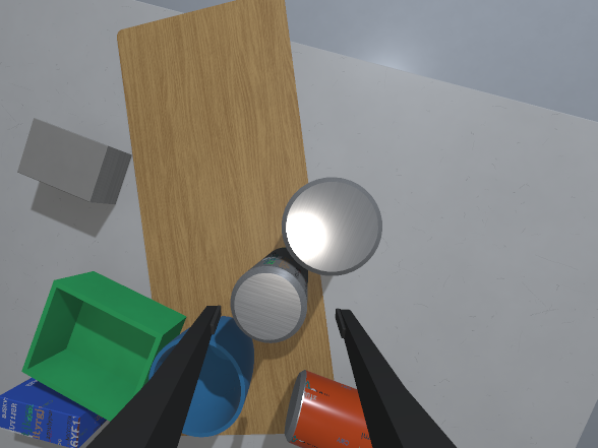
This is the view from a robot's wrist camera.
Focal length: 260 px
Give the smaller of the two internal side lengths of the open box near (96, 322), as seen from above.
0.104 meters.

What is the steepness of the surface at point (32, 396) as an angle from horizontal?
90 degrees.

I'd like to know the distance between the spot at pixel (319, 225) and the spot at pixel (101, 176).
0.262 meters.

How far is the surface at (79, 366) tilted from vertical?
0 degrees.

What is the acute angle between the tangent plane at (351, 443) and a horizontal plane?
11 degrees.

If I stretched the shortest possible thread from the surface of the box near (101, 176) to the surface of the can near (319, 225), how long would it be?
0.219 meters.

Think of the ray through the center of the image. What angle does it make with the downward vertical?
2 degrees.

